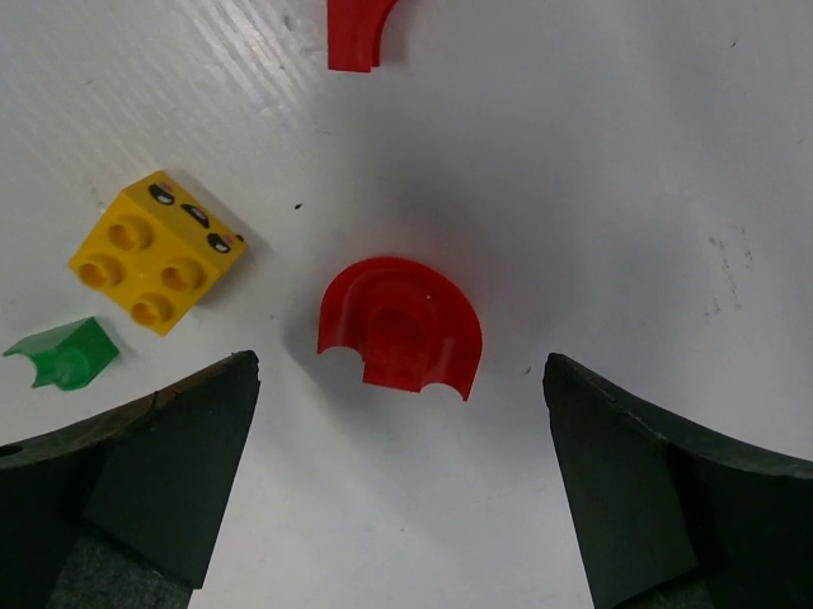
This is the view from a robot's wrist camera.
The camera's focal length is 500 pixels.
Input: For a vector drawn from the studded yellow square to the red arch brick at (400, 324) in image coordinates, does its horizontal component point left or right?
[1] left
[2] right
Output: 2
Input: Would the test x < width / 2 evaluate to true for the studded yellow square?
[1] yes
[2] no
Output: 1
